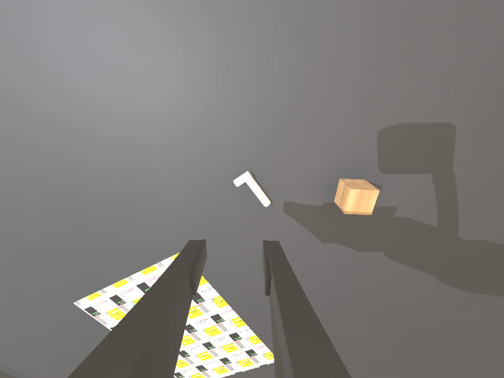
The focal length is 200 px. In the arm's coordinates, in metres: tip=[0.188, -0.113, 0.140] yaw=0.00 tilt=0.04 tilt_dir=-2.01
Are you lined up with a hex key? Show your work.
Hex key: at (253, 187)
Where the gripper would land: (243, 182)
Offset right in the picture: about 0.011 m
Offset up in the picture: about -0.005 m
Picture right, in the arm's axes = (cos(yaw), sin(yaw)) = (cos(0.00), sin(0.00)) = (1.000, 0.000)
Picture up, in the arm's axes = (-sin(yaw), cos(yaw)) = (0.000, 1.000)
Move = offset right * picture right + offset up * picture up = 0.011 * (1.000, 0.000) + (-0.005) * (0.000, 1.000) = (0.011, -0.005) m
Target = tip + move = (0.188, -0.113) + (0.011, -0.005) = (0.199, -0.118) m
Distance to move = sqrt(0.011^2 + (-0.005)^2) = 0.012 m
Lined up (within 0.02 m)? 0.012 < 0.02, so yes
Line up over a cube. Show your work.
Cube: at (355, 197)
Where the gripper would land: (243, 182)
Offset right in the picture: about 0.112 m
Offset up in the picture: about -0.004 m
Picture right, in the arm's axes = (cos(yaw), sin(yaw)) = (cos(0.00), sin(0.00)) = (1.000, 0.000)
Picture up, in the arm's axes = (-sin(yaw), cos(yaw)) = (0.000, 1.000)
Move = offset right * picture right + offset up * picture up = 0.112 * (1.000, 0.000) + (-0.004) * (0.000, 1.000) = (0.112, -0.004) m
Target = tip + move = (0.188, -0.113) + (0.112, -0.004) = (0.300, -0.117) m
Distance to move = sqrt(0.112^2 + (-0.004)^2) = 0.112 m
Lined up before the move (within 0.02 m)? 0.112 >= 0.02, so no
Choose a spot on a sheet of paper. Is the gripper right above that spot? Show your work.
Sheet of paper: at (206, 332)
Where the gripper would land: (243, 182)
Offset right in the picture: about -0.062 m
Offset up in the picture: about -0.278 m
Picture right, in the arm's axes = (cos(yaw), sin(yaw)) = (cos(0.00), sin(0.00)) = (1.000, 0.000)
Picture up, in the arm's axes = (-sin(yaw), cos(yaw)) = (0.000, 1.000)
Move = offset right * picture right + offset up * picture up = -0.062 * (1.000, 0.000) + (-0.278) * (0.000, 1.000) = (-0.062, -0.278) m
Target = tip + move = (0.188, -0.113) + (-0.062, -0.278) = (0.126, -0.391) m
Distance to move = sqrt((-0.062)^2 + (-0.278)^2) = 0.285 m
Lined up (within 0.02 m)? 0.285 >= 0.02, so no
